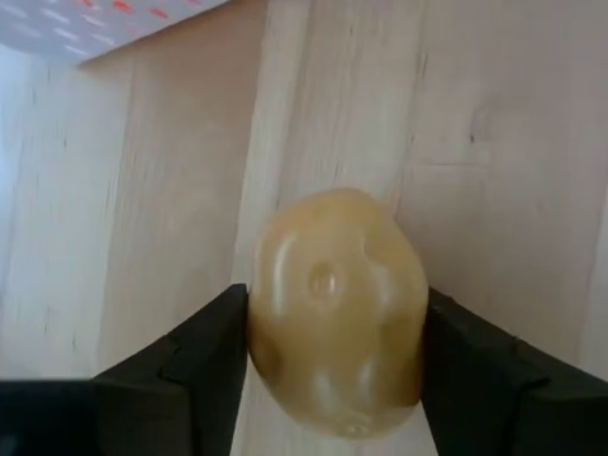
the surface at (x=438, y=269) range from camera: 0.104 m
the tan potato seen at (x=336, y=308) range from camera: 0.080 m
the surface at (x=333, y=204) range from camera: 0.087 m
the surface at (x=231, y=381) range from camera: 0.081 m
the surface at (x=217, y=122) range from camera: 0.122 m
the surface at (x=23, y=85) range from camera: 0.145 m
